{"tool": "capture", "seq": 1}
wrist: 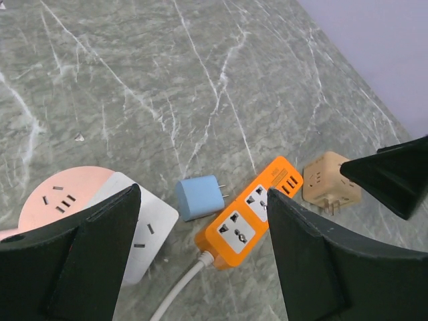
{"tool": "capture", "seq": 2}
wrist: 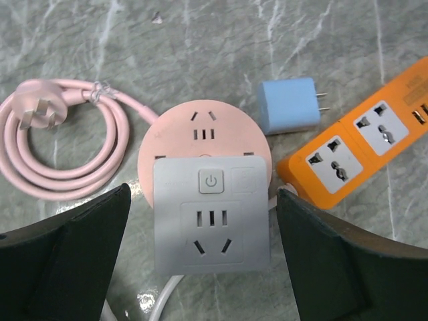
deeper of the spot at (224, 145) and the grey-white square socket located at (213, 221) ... the spot at (224, 145)
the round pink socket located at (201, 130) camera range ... 19.7 cm
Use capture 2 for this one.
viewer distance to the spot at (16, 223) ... 21.0 cm
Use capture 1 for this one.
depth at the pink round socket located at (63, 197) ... 22.5 cm
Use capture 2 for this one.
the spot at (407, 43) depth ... 24.9 cm
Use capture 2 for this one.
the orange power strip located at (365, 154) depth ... 20.0 cm
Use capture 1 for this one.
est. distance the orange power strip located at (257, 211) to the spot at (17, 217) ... 23.3 cm
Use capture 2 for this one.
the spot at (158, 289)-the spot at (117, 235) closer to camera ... the spot at (117, 235)
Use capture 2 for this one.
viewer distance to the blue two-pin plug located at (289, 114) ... 20.5 cm
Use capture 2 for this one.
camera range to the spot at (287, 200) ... 12.8 cm
